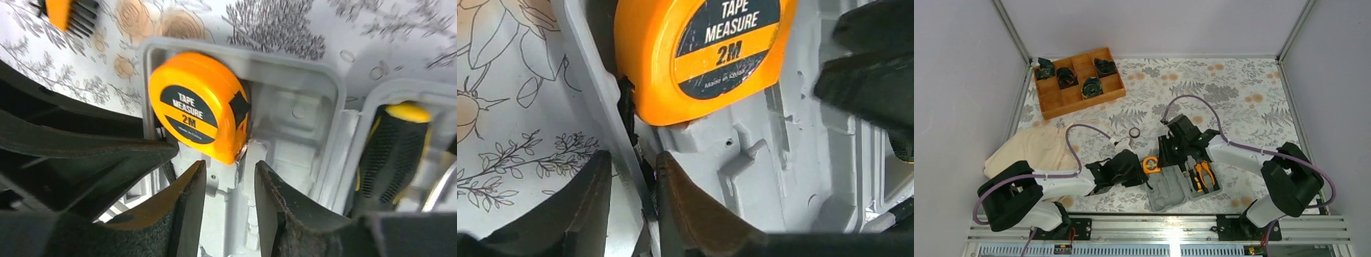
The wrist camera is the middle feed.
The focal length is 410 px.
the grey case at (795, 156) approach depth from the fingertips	2.7 centimetres.
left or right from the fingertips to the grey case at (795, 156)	Right.
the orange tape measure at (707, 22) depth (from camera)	11.1 centimetres.
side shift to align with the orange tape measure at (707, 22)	Right 2.2 centimetres.
